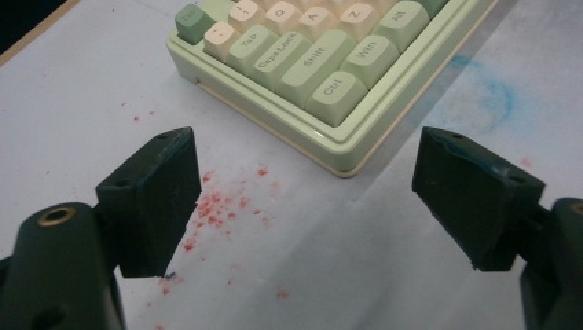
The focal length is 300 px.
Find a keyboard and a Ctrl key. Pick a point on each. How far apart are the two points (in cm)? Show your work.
Keyboard: pixel (322, 66), depth ≈ 13.1 cm
Ctrl key: pixel (341, 92), depth ≈ 12.2 cm
Offset across the image ≈ 1.5 cm
Depth offset = 13.1 - 12.2 = 0.9 cm
Straight-line distance = √(offset across the image² + depth offset²) = √(1.5² + 0.9²) = 1.7 cm
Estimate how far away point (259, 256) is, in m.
0.130
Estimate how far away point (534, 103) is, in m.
0.126
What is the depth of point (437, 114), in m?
0.136
